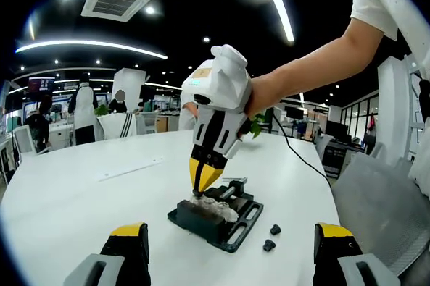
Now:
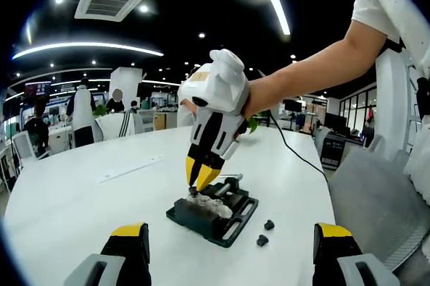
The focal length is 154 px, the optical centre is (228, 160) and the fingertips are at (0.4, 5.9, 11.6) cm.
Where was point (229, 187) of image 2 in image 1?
[234, 190]
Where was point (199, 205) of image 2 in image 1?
[203, 208]
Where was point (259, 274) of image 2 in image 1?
[265, 280]
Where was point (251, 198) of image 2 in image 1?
[255, 202]
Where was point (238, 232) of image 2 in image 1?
[243, 236]
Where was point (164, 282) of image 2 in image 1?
[164, 282]
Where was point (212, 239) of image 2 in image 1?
[217, 243]
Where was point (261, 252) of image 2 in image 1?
[267, 257]
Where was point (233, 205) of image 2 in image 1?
[238, 208]
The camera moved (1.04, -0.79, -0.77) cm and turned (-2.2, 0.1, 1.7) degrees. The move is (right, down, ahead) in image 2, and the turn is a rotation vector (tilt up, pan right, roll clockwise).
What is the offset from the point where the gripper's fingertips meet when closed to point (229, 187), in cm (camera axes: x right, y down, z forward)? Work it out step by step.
In image 1: (234, 190)
Lens distortion: small
Corrected for the turn = (234, 190) rotated by (2.2, -0.1, -1.7) degrees = (234, 184)
Parallax in x = 234 - 229 = 5 px, too small to triangulate
Depth by eye ≈ 32.4 cm
Right of the camera = (x - centre x) * depth / focal length = (229 - 228) * 32.4 / 154 = 0.2 cm
Down from the camera = (y - centre y) * depth / focal length = (187 - 160) * 32.4 / 154 = 5.7 cm
Offset = (right, down, depth) - fingertips = (0.2, 5.7, 32.4) - (0.4, 5.9, 11.6) = (-0.2, -0.2, 20.8) cm
Between the fingers? no
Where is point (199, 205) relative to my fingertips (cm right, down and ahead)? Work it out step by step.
In image 1: (203, 208)
Lens distortion: small
Corrected for the turn = (203, 208) rotated by (2.2, -0.1, -1.7) degrees = (204, 202)
Parallax in x = 204 - 199 = 5 px, too small to triangulate
Depth by eye ≈ 24.0 cm
Right of the camera ≈ -4.7 cm
Down from the camera ≈ 7.5 cm
Offset = (right, down, depth) - fingertips = (-4.7, 7.5, 24.0) - (0.4, 5.9, 11.6) = (-5.1, 1.6, 12.4) cm
Between the fingers? no
